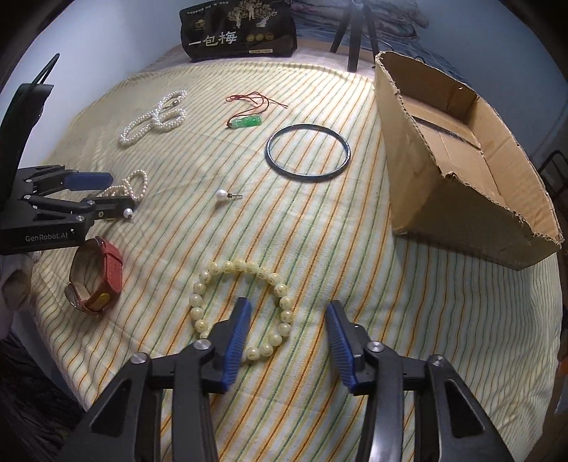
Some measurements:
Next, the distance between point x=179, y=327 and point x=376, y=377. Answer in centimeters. About 11 cm.
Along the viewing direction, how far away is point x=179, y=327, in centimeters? About 11 cm.
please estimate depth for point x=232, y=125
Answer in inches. About 7 in.
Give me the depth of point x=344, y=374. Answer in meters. About 0.07 m.
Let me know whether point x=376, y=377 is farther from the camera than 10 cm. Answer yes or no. No.
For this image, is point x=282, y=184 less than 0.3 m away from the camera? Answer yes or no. Yes.
